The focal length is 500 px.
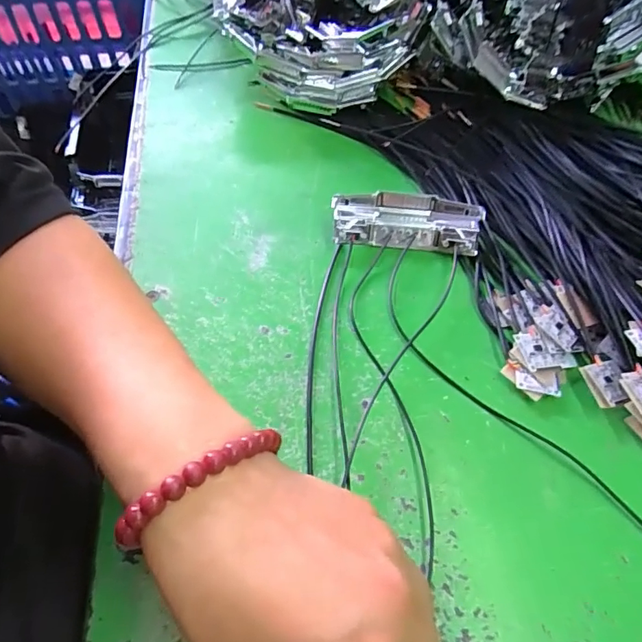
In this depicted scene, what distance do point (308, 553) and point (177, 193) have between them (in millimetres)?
295

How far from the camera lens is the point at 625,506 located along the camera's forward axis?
0.827 feet

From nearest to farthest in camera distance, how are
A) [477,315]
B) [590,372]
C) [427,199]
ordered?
[590,372], [477,315], [427,199]

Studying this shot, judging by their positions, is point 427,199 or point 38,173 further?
point 427,199

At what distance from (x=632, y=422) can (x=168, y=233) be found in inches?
12.31

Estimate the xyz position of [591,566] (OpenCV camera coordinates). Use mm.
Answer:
(129, 117, 236)

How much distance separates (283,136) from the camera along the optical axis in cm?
41.6

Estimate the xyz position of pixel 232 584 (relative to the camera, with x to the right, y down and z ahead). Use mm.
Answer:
(-27, 82, 154)

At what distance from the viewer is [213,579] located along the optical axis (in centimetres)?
15.4

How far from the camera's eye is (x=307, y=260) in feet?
1.10

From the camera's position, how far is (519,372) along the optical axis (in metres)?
0.28

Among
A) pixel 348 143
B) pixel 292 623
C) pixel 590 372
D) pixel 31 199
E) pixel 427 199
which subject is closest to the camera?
pixel 292 623

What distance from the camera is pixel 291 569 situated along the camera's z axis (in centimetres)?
15.7

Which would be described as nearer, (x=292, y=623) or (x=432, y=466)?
(x=292, y=623)

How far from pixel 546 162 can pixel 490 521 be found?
261mm

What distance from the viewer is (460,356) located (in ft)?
0.97

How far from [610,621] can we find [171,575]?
197 mm

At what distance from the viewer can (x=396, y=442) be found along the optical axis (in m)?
0.27

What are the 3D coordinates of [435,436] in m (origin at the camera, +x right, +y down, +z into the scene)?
(0.062, 0.063, 0.270)

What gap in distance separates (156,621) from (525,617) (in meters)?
0.17

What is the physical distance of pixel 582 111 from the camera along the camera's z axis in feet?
1.31

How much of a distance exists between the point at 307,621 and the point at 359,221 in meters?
0.25

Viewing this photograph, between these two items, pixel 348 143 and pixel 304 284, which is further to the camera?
pixel 348 143
